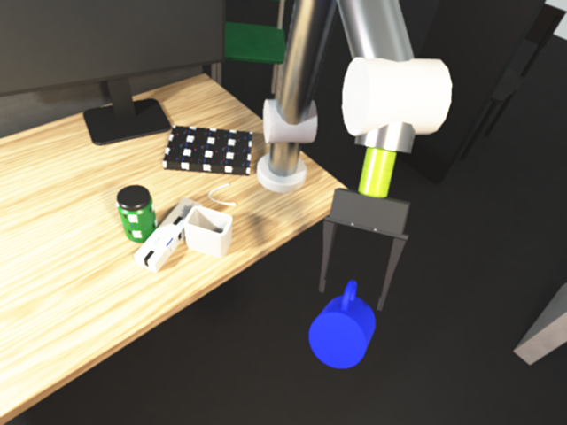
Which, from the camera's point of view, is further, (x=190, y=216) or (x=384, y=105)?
(x=190, y=216)

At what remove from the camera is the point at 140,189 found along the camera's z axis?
84.5cm

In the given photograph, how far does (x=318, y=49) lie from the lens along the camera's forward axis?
2.414ft

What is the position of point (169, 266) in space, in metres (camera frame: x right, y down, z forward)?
(-0.248, 0.117, 0.872)

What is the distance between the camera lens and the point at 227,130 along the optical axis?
45.40 inches

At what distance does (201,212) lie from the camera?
0.90 meters

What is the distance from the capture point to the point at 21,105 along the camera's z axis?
3.568 ft

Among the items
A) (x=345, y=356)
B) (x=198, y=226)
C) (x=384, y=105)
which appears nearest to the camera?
(x=384, y=105)

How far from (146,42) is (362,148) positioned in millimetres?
1751

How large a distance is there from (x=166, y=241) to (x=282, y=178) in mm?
339

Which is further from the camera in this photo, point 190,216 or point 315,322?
point 190,216

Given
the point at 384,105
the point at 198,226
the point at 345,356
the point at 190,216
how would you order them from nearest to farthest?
1. the point at 384,105
2. the point at 345,356
3. the point at 190,216
4. the point at 198,226

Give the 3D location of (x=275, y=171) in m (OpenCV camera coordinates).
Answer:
(-0.022, -0.107, 1.039)

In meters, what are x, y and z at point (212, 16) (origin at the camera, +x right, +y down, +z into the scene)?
(-0.190, -0.522, 1.068)

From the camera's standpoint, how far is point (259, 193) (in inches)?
41.15

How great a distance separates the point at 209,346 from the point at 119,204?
96.7 cm

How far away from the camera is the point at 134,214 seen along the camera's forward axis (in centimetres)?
82.4

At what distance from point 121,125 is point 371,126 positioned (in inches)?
33.99

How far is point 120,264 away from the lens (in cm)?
86.2

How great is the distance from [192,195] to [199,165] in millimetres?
89

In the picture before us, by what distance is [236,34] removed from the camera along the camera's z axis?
240.0 cm

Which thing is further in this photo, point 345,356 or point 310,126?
point 310,126

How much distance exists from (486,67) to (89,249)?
1868 millimetres
